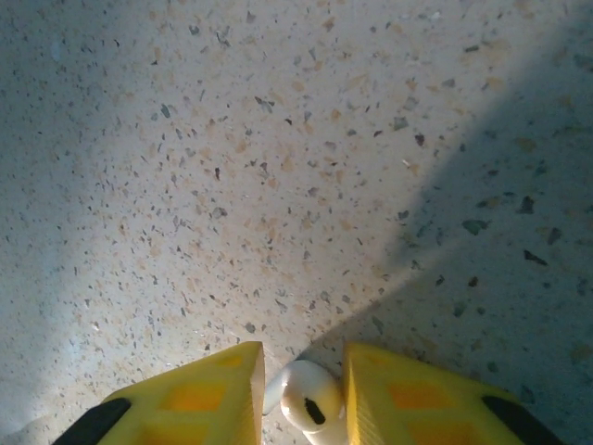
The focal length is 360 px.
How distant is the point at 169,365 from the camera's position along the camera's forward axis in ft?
0.455

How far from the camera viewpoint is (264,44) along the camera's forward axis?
94 mm

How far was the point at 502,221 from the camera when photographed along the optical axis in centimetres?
7.1

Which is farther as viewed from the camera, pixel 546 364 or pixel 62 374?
pixel 62 374

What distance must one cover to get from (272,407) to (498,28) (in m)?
0.111

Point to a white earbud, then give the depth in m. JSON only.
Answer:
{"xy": [310, 400], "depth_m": 0.093}

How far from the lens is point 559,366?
2.74 inches

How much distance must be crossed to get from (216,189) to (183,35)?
0.154ft

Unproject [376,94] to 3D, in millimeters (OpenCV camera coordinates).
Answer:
(17, -29, 80)

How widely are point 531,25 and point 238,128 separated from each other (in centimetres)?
7.0

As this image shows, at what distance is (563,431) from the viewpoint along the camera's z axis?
0.071 metres

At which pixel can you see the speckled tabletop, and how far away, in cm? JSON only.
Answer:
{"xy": [278, 139], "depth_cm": 9.6}

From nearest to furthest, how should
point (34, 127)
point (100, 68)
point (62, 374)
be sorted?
1. point (100, 68)
2. point (34, 127)
3. point (62, 374)

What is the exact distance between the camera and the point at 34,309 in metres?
0.199

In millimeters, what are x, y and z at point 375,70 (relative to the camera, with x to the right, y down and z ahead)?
(17, -34, 79)

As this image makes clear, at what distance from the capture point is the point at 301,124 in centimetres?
9.1

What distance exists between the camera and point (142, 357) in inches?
5.81

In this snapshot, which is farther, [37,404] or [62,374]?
[37,404]

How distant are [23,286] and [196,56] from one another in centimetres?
17.9
